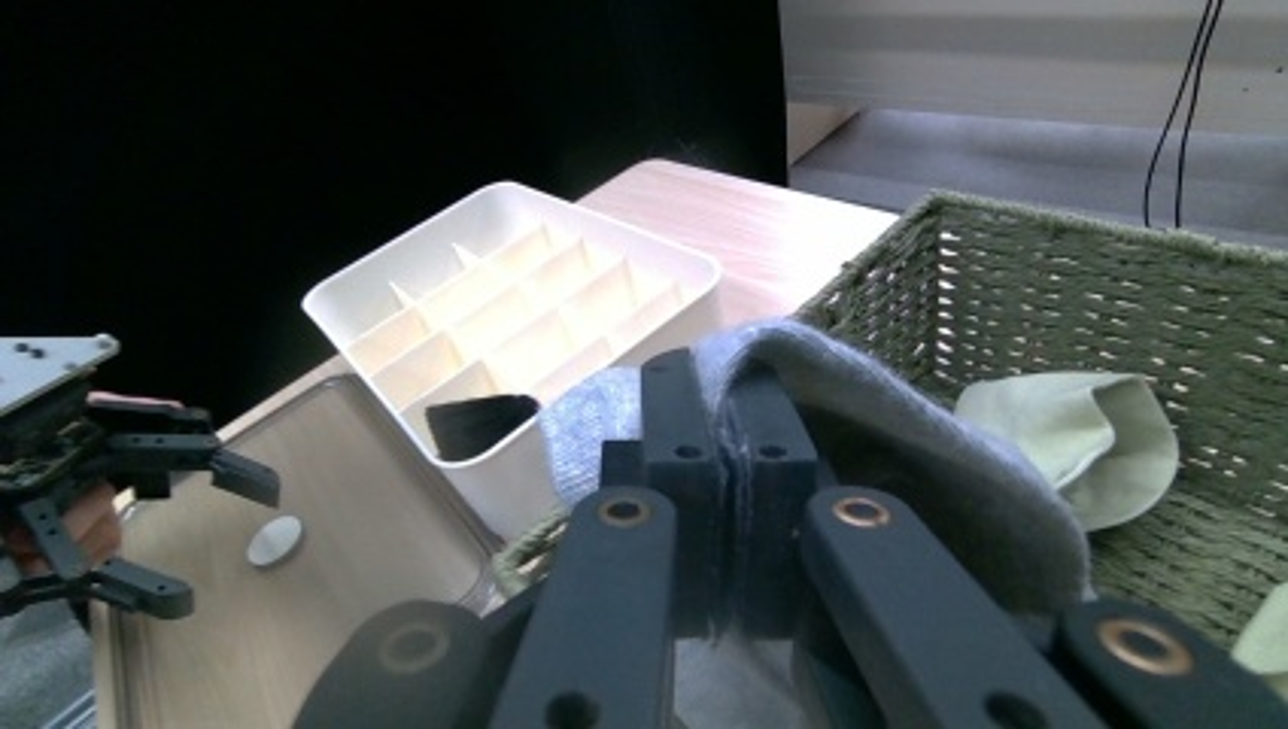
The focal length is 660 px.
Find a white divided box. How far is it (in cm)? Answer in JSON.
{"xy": [520, 296], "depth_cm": 49.6}
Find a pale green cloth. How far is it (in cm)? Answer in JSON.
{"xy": [1079, 417], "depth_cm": 26.7}
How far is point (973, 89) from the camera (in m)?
1.442
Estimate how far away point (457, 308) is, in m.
0.527
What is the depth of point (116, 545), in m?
0.352
